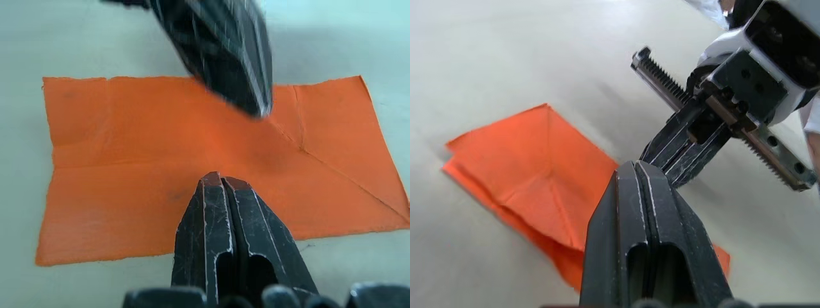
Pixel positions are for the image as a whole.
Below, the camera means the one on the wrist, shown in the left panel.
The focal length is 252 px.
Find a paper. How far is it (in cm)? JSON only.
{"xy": [121, 160], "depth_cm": 11.6}
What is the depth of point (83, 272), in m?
0.094
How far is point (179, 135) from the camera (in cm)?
12.0
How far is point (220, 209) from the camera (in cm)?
6.8
